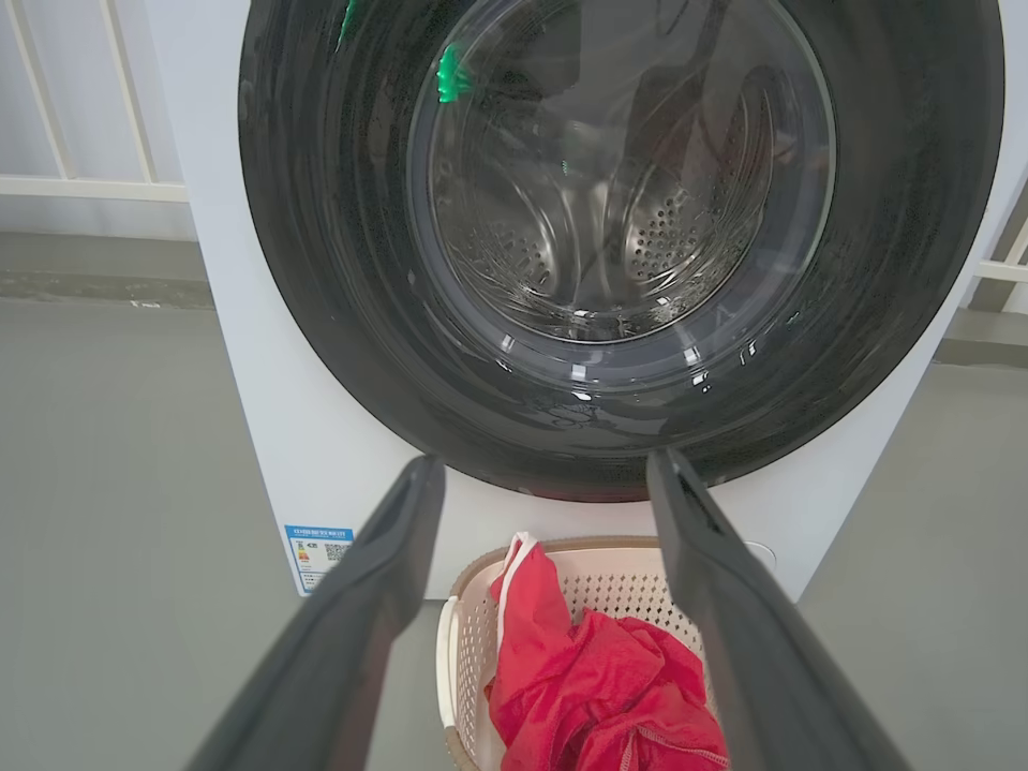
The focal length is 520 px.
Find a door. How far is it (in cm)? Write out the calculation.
Location: (894, 268)
Opposite edges: (264, 250), (968, 250)
Apparent size = 968 - 264 = 704 px
Actual size: about 45.2 cm
Depth = focal length * actual size / apparent size = 520 * 45.2 / 704 = 33.4 cm
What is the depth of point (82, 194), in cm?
92.8
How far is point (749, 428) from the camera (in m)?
0.410
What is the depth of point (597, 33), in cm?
30.4
